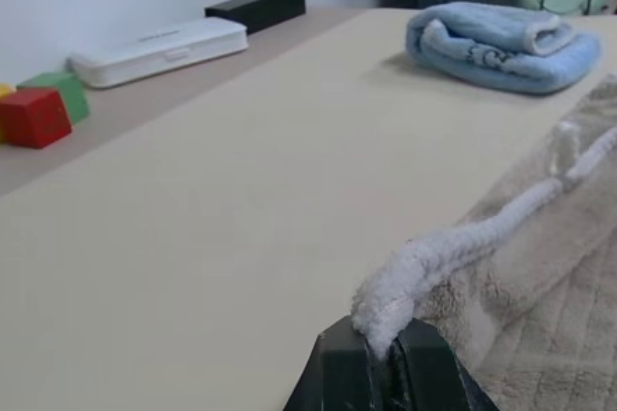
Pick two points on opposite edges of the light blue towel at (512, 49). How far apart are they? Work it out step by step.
Actual size ≈ 18.1 cm
Edge pixels: (407, 36), (597, 60)
Size in pixels = √((597 − 407)² + (60 − 36)²) = 192 px
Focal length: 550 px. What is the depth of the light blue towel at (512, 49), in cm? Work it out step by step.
Depth = focal length × actual size ÷ size in pixels = 550 × 18.1 ÷ 192 = 51.8 cm
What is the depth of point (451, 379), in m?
0.071
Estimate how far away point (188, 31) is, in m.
0.648
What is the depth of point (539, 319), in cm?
22.8
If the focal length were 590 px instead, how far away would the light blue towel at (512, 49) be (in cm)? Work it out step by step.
Depth = focal length × actual size ÷ size in pixels = 590 × 18.1 ÷ 192 = 55.6 cm
